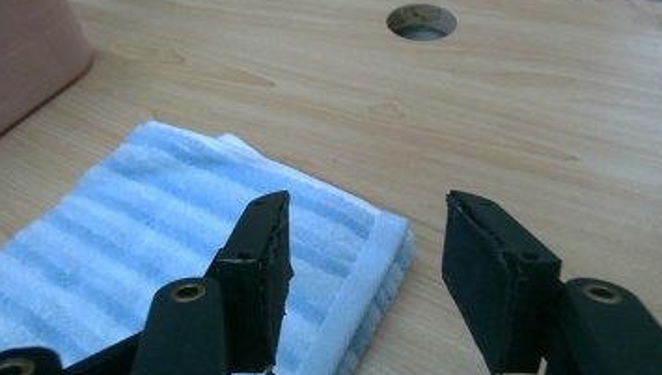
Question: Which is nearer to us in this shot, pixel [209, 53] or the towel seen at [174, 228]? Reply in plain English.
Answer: Measured from the camera, the closer of pixel [209, 53] and the towel seen at [174, 228] is the towel seen at [174, 228].

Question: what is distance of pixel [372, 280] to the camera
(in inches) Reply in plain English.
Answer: The camera is separated from pixel [372, 280] by 5.7 inches.

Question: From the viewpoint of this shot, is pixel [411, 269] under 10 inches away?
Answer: Yes

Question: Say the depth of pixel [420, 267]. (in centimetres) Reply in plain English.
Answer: Measured from the camera, pixel [420, 267] is 17.2 centimetres away.

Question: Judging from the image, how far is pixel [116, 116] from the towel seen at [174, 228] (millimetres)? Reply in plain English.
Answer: The real-world distance between pixel [116, 116] and the towel seen at [174, 228] is approximately 114 millimetres.

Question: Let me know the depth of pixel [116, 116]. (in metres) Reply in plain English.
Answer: The range from the camera to pixel [116, 116] is 0.246 metres.

